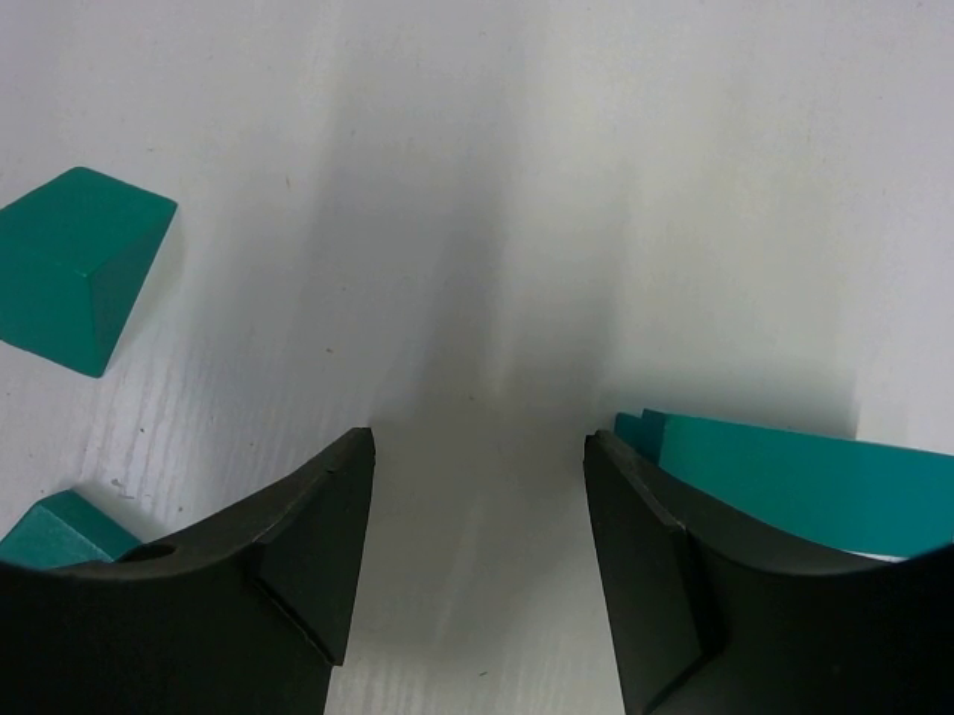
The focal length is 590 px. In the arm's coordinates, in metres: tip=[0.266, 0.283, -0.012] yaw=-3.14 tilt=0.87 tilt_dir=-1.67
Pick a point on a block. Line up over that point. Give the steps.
Block: pixel (81, 239)
Going straight down, the gripper lands at: (473, 446)
Gap right in the picture ≈ -0.089 m
Gap up in the picture ≈ 0.049 m
Picture right, in the arm's axes = (cos(yaw), sin(yaw)) = (cos(-3.14), sin(-3.14)) = (-1.000, -0.002)
Picture up, in the arm's axes = (-sin(yaw), cos(yaw)) = (0.002, -1.000)
Move = gap right × picture right + gap up × picture up = -0.089 × (-1.000, -0.002) + 0.049 × (0.002, -1.000) = (0.089, -0.049) m
Goal = tip + move = (0.266, 0.283) + (0.089, -0.049) = (0.355, 0.234) m
Distance to move = √(0.089² + (-0.049)²) = 0.102 m
Lined up to begin with (within 0.02 m)? 0.102 ≥ 0.02, so no
